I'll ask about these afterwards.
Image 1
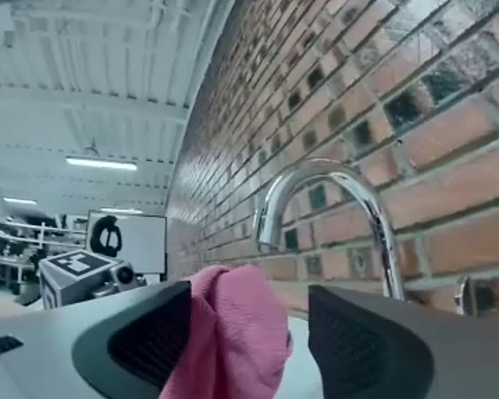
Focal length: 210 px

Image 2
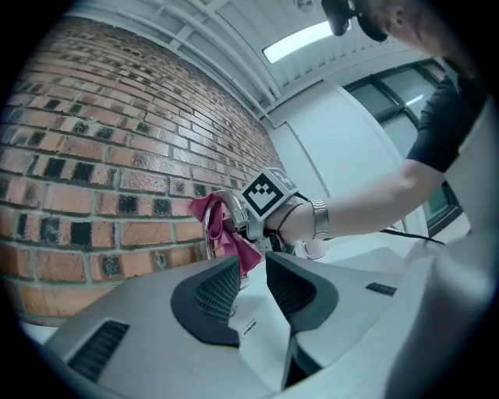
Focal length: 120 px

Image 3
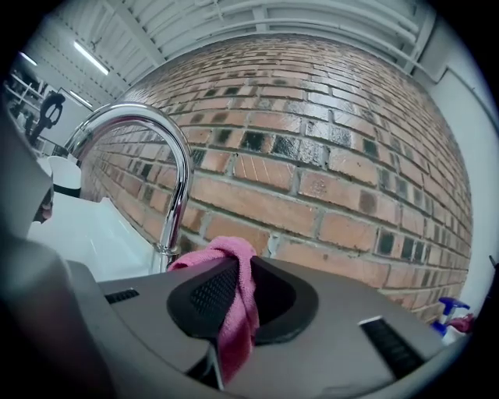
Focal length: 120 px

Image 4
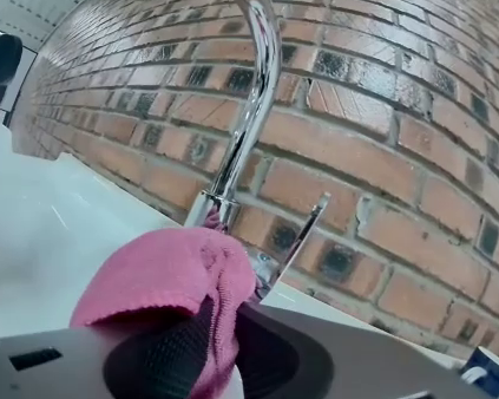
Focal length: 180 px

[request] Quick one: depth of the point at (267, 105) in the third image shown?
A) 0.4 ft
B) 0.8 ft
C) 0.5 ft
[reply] B
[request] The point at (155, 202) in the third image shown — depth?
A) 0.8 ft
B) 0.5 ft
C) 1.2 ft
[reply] A
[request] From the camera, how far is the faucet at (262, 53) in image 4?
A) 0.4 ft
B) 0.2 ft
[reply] A
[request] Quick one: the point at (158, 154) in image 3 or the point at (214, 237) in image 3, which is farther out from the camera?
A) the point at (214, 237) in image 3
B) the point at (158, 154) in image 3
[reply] B
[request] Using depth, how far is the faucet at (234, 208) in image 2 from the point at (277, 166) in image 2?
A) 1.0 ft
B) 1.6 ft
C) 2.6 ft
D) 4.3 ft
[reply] D
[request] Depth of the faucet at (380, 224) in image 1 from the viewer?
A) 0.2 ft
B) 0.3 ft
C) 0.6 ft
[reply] C
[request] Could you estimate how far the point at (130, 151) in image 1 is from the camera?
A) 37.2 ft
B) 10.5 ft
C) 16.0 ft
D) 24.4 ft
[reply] B
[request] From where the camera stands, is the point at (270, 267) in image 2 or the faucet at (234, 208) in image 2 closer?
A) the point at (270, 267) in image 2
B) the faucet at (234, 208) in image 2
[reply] A
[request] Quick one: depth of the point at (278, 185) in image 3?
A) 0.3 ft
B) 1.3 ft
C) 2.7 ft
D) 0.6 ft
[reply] D
